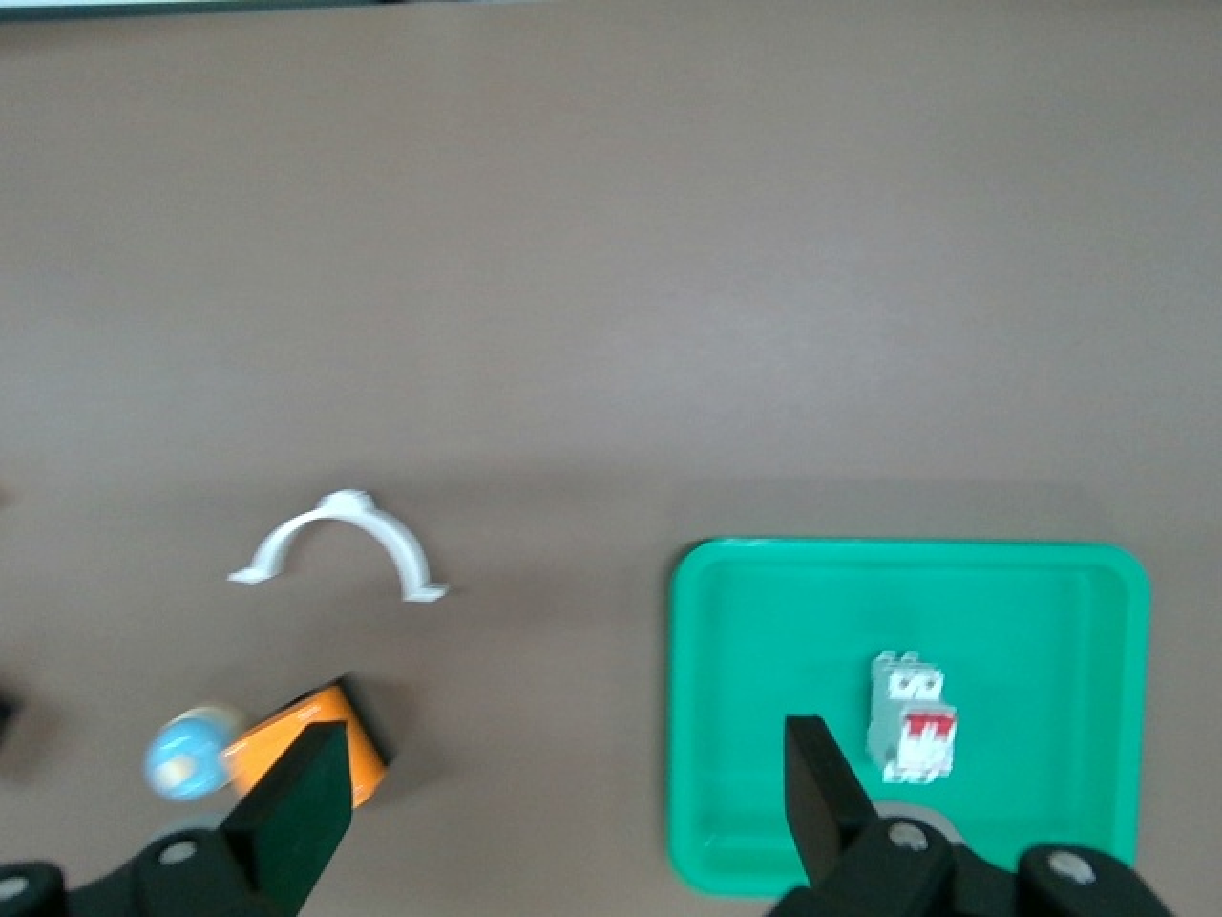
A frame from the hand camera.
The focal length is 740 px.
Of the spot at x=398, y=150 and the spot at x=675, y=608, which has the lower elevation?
spot at x=398, y=150
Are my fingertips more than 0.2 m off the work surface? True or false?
true
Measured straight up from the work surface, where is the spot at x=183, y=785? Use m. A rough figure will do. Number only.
0.05
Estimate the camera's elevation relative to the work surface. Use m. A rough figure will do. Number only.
0.54
